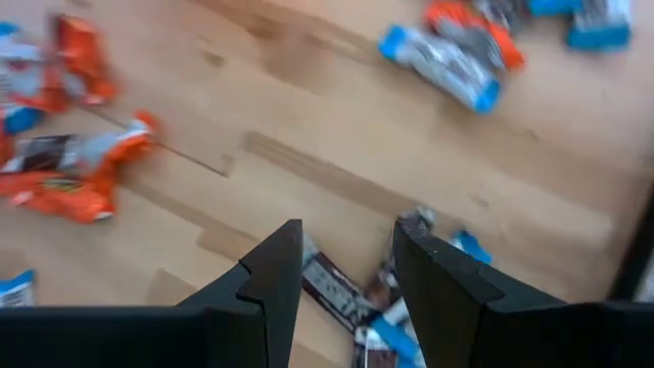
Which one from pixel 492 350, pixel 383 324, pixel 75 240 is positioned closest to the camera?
pixel 492 350

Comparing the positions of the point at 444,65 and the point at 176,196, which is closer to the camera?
the point at 444,65

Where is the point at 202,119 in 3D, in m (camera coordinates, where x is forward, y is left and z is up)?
(0.267, 0.098, 0.051)

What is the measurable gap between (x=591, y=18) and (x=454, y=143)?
0.122m

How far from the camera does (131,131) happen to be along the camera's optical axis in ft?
0.831

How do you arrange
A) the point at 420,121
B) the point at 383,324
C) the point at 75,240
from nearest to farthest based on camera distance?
1. the point at 383,324
2. the point at 420,121
3. the point at 75,240

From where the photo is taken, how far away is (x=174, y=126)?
0.269 meters

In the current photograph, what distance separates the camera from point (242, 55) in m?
0.267

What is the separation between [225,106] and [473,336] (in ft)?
0.813

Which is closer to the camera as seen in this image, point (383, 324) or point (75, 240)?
point (383, 324)

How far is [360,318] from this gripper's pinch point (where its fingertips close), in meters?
0.141

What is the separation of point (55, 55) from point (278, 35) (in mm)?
181

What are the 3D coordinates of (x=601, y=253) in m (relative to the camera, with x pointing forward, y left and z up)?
(0.222, -0.187, -0.048)

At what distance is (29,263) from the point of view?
275 millimetres

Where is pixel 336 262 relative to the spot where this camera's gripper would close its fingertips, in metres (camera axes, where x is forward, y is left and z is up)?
(0.135, 0.002, -0.040)

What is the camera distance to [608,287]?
0.220 metres

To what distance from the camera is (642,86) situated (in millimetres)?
227

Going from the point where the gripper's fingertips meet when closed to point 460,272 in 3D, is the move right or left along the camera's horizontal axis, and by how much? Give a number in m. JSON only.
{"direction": "right", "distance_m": 0.018}

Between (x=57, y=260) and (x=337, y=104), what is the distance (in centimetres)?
26.3

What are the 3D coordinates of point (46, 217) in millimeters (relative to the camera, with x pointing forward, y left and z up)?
(277, 235, -29)

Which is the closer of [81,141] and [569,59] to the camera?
[569,59]

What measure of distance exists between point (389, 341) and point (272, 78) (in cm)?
21.1

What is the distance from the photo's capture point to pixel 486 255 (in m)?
0.230

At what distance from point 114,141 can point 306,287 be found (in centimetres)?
17.9

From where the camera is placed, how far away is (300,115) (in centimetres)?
25.7

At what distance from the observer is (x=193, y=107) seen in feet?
0.881

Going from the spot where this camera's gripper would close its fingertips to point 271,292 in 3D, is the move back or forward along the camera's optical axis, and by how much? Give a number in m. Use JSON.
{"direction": "back", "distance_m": 0.043}
